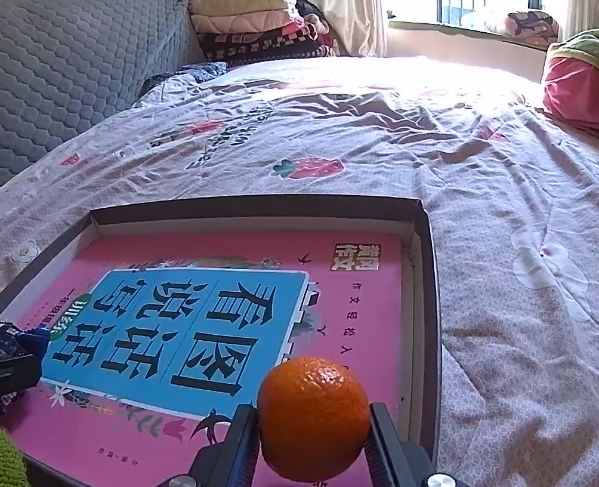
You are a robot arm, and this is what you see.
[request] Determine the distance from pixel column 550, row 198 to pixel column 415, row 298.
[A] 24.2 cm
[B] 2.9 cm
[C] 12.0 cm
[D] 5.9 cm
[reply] A
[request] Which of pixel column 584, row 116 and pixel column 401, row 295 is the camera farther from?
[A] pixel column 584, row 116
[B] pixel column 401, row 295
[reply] A
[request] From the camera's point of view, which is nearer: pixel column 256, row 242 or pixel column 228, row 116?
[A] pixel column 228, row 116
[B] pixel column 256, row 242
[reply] B
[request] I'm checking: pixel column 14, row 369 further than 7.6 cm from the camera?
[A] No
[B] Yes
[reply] B
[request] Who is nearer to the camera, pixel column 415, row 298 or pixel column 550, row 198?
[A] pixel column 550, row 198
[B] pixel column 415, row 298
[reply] B
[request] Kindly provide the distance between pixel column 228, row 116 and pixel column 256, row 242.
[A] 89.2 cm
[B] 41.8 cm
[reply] B
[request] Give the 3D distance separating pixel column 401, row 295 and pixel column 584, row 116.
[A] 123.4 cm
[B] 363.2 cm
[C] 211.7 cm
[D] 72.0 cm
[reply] D
